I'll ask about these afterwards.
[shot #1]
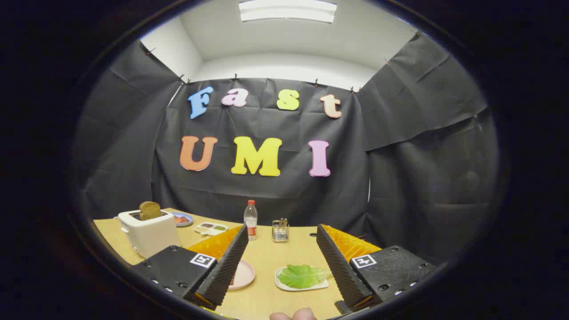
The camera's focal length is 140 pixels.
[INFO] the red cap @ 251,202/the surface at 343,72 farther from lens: surface at 343,72
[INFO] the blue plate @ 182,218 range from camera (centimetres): 60.2
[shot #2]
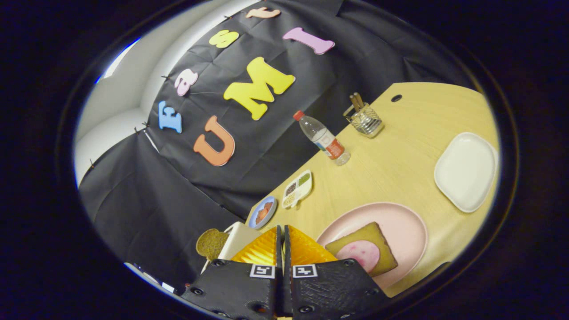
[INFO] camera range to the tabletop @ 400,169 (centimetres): 23.5
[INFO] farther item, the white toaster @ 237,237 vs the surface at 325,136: surface at 325,136
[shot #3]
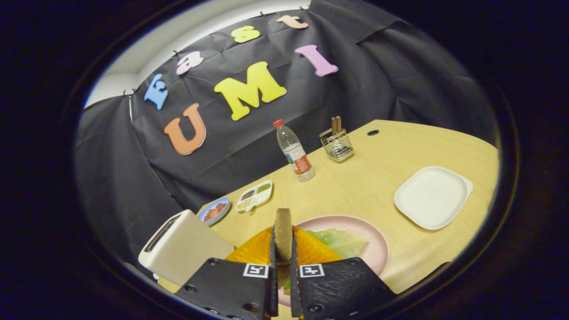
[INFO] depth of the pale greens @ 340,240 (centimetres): 17.2
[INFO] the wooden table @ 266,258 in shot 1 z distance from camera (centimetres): 40.9
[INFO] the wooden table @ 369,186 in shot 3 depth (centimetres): 28.2
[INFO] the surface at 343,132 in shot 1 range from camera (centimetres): 111.5
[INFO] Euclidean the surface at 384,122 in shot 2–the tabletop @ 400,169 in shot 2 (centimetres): 25.1
